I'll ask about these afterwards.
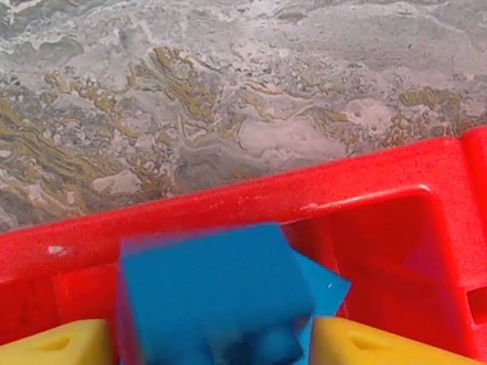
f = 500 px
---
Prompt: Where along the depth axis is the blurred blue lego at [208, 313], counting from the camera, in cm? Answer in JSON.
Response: {"answer_cm": 7.7}

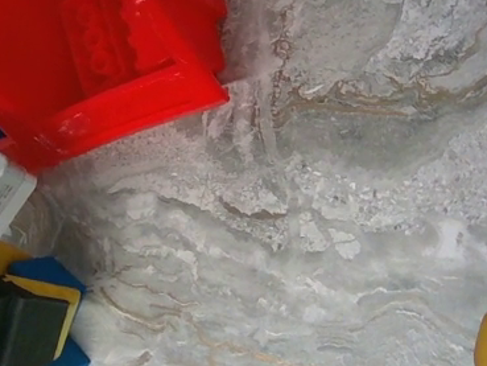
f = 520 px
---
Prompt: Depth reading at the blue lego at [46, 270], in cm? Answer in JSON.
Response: {"answer_cm": 32.8}

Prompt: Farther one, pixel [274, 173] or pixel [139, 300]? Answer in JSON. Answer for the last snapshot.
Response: {"answer": "pixel [139, 300]"}

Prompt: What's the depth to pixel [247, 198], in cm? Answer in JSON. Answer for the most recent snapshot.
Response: {"answer_cm": 27.4}

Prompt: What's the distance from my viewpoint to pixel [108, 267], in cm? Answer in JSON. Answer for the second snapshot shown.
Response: {"answer_cm": 32.1}

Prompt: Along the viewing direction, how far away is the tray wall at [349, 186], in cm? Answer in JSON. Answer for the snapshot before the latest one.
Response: {"answer_cm": 10.2}

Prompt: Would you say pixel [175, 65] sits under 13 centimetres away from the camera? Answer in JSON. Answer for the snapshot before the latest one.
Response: {"answer": false}

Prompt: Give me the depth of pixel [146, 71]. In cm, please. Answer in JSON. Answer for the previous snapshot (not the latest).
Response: {"answer_cm": 17.5}

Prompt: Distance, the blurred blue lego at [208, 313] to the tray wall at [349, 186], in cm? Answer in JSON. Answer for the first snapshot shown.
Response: {"answer_cm": 4.1}

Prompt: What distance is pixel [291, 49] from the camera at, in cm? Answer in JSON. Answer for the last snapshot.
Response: {"answer_cm": 26.1}

